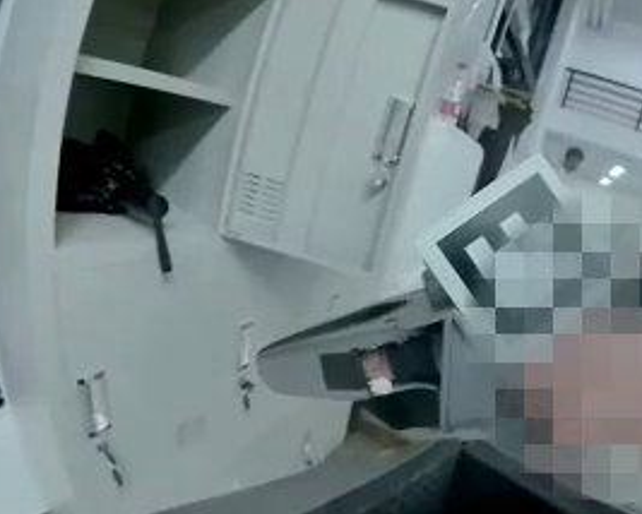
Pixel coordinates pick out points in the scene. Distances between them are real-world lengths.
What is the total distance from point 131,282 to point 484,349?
1.619 ft

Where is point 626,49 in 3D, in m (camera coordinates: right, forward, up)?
(5.101, 4.413, 3.923)

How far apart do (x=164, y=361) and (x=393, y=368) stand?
0.53 metres

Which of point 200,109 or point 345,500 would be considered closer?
point 345,500

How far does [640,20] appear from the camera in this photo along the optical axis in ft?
13.15

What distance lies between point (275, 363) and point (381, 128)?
0.41 m

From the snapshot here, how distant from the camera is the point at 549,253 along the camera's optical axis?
0.382ft

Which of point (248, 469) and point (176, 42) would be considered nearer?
point (176, 42)

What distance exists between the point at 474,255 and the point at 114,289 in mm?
489

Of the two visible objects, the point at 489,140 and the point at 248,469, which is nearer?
the point at 248,469

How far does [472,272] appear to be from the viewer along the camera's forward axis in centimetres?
12.8

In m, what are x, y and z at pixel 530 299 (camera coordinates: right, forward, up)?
(0.077, 0.119, -0.016)

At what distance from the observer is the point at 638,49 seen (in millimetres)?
4274

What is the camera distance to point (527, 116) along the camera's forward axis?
1845 mm

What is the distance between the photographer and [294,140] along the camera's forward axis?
541mm

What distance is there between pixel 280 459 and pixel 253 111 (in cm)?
89.5

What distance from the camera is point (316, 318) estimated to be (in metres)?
0.91

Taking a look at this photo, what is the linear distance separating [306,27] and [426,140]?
1.989 feet

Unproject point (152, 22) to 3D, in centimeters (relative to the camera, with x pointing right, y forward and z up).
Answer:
(-39.7, 74.4, 49.9)

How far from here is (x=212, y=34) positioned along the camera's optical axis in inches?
24.51

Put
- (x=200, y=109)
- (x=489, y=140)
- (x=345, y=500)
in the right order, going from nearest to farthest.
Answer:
(x=345, y=500)
(x=200, y=109)
(x=489, y=140)

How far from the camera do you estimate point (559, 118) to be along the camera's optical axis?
530.8 centimetres

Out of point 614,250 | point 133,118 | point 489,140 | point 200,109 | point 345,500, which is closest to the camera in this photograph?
point 345,500
